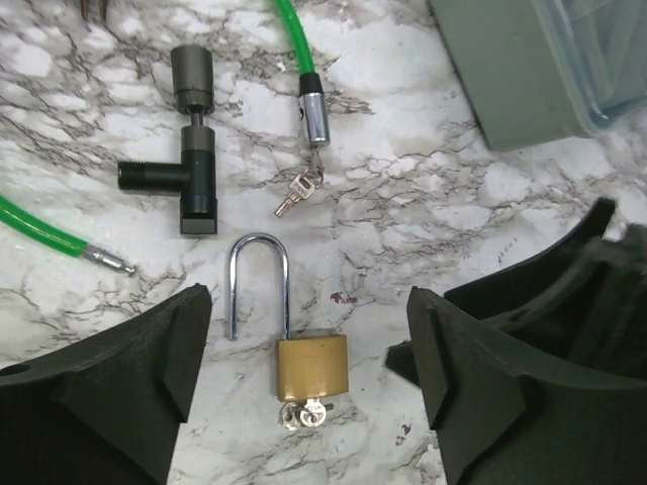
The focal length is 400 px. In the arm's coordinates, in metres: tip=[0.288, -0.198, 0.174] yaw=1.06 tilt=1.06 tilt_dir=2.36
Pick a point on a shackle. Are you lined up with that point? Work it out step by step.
Shackle: at (257, 236)
Spot straight below the gripper: (224, 298)
Gap right in the picture: about 0.022 m
Gap up in the picture: about 0.047 m
Picture right, in the arm's axes = (cos(yaw), sin(yaw)) = (cos(1.06), sin(1.06)) = (0.489, 0.872)
Picture up, in the arm's axes = (-sin(yaw), cos(yaw)) = (-0.872, 0.489)
Move = gap right * picture right + gap up * picture up = 0.022 * (0.489, 0.872) + 0.047 * (-0.872, 0.489) = (-0.030, 0.042) m
Goal = tip + move = (0.288, -0.198) + (-0.030, 0.042) = (0.258, -0.156) m
Length of the move = sqrt((-0.030)^2 + 0.042^2) = 0.052 m
Lined up (within 0.02 m)? 0.052 >= 0.02, so no
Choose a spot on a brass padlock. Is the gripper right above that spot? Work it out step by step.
Brass padlock: at (310, 363)
Spot straight below the gripper: (224, 298)
Gap right in the picture: about 0.061 m
Gap up in the picture: about -0.048 m
Picture right, in the arm's axes = (cos(yaw), sin(yaw)) = (cos(1.06), sin(1.06)) = (0.489, 0.872)
Picture up, in the arm's axes = (-sin(yaw), cos(yaw)) = (-0.872, 0.489)
Move = gap right * picture right + gap up * picture up = 0.061 * (0.489, 0.872) + (-0.048) * (-0.872, 0.489) = (0.072, 0.030) m
Goal = tip + move = (0.288, -0.198) + (0.072, 0.030) = (0.360, -0.168) m
Length of the move = sqrt(0.072^2 + 0.030^2) = 0.078 m
Lined up (within 0.02 m)? 0.078 >= 0.02, so no
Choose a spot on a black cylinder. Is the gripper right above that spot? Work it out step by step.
Black cylinder: at (192, 61)
Spot straight below the gripper: (224, 298)
Gap right in the picture: about -0.035 m
Gap up in the picture: about 0.158 m
Picture right, in the arm's axes = (cos(yaw), sin(yaw)) = (cos(1.06), sin(1.06)) = (0.489, 0.872)
Picture up, in the arm's axes = (-sin(yaw), cos(yaw)) = (-0.872, 0.489)
Move = gap right * picture right + gap up * picture up = -0.035 * (0.489, 0.872) + 0.158 * (-0.872, 0.489) = (-0.155, 0.047) m
Goal = tip + move = (0.288, -0.198) + (-0.155, 0.047) = (0.133, -0.151) m
Length of the move = sqrt((-0.155)^2 + 0.047^2) = 0.162 m
Lined up (within 0.02 m)? 0.162 >= 0.02, so no
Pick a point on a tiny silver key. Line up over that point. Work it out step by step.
Tiny silver key: at (304, 184)
Spot straight below the gripper: (224, 298)
Gap right in the picture: about 0.061 m
Gap up in the picture: about 0.092 m
Picture right, in the arm's axes = (cos(yaw), sin(yaw)) = (cos(1.06), sin(1.06)) = (0.489, 0.872)
Picture up, in the arm's axes = (-sin(yaw), cos(yaw)) = (-0.872, 0.489)
Move = gap right * picture right + gap up * picture up = 0.061 * (0.489, 0.872) + 0.092 * (-0.872, 0.489) = (-0.050, 0.098) m
Goal = tip + move = (0.288, -0.198) + (-0.050, 0.098) = (0.238, -0.100) m
Length of the move = sqrt((-0.050)^2 + 0.098^2) = 0.110 m
Lined up to begin with (within 0.02 m)? 0.110 >= 0.02, so no
